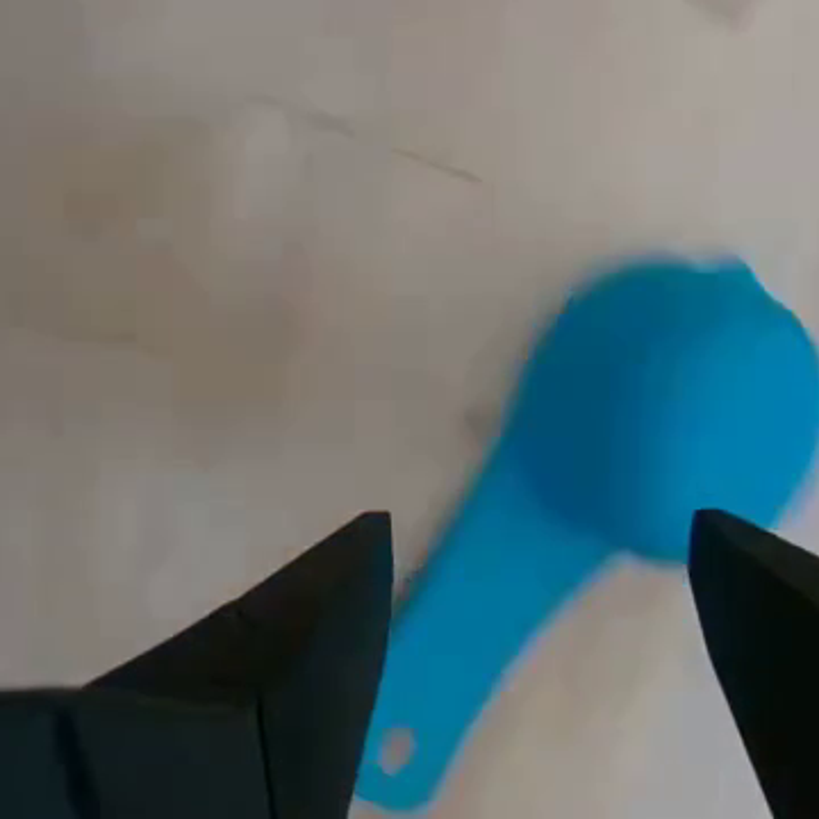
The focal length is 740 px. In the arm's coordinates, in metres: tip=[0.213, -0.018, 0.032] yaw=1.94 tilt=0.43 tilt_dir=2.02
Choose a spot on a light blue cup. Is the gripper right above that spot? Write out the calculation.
Light blue cup: at (674, 428)
Where the gripper would land: (440, 452)
Offset right in the picture ≈ 0.039 m
Offset up in the picture ≈ 0.006 m
Picture right, in the arm's axes = (cos(yaw), sin(yaw)) = (cos(1.94), sin(1.94)) = (-0.361, 0.933)
Picture up, in the arm's axes = (-sin(yaw), cos(yaw)) = (-0.933, -0.361)
Move = offset right * picture right + offset up * picture up = 0.039 * (-0.361, 0.933) + 0.006 * (-0.933, -0.361) = (-0.020, 0.034) m
Goal = tip + move = (0.213, -0.018) + (-0.020, 0.034) = (0.193, 0.016) m
Length of the move = sqrt((-0.020)^2 + 0.034^2) = 0.039 m
Lined up (within 0.02 m)? 0.039 >= 0.02, so no
